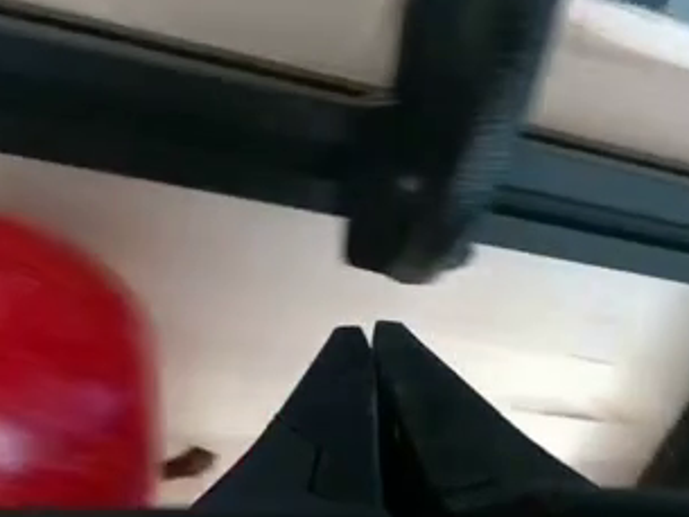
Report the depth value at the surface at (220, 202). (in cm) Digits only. 14.1
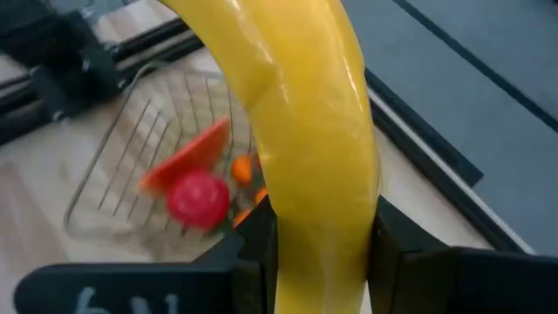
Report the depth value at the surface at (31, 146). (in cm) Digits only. 43.7
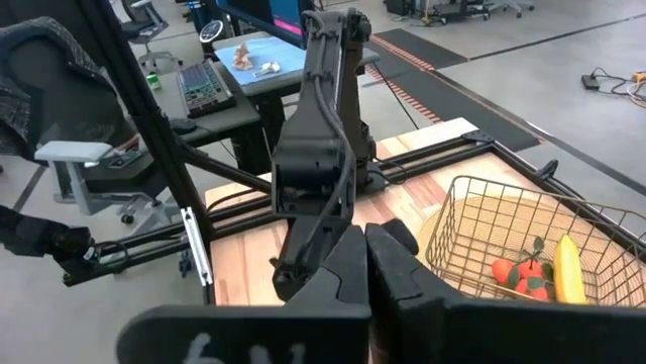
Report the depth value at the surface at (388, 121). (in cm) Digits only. 263.2
